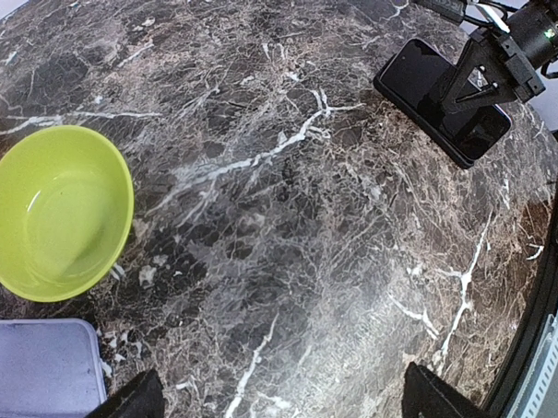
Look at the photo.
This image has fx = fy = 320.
The forward offset of the phone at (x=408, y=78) from the gripper's fingertips along the gripper's axis is 11.4 inches.
Distance from the fingertips to the green bowl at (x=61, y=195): 8.0 inches.
According to the wrist camera, the phone sits relative to the claw's center line at 4.3 inches up.
